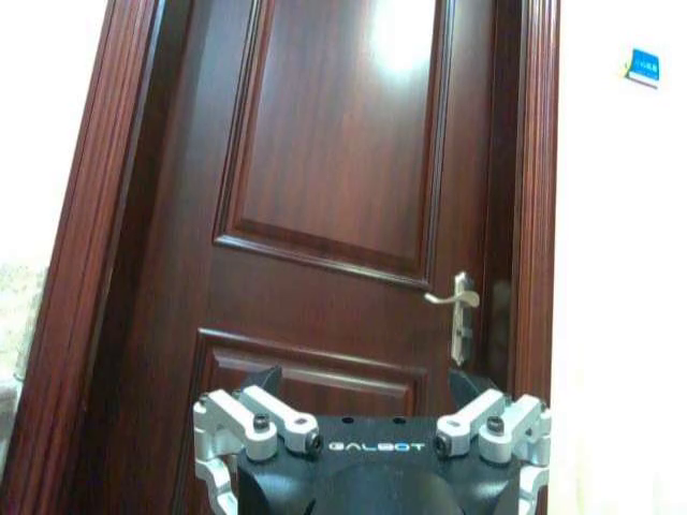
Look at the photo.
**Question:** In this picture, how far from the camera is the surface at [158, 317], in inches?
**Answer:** The surface at [158, 317] sits about 25.0 in away.

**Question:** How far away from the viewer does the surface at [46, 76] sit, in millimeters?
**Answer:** Approximately 569 mm.

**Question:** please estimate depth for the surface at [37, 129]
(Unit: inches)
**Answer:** Around 21.5 in.

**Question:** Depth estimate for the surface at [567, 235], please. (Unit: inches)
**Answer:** 27.7 in.

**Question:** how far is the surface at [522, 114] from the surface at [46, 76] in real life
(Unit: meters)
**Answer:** Best guess: 0.864 m.

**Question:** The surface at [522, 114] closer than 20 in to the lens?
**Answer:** Nope

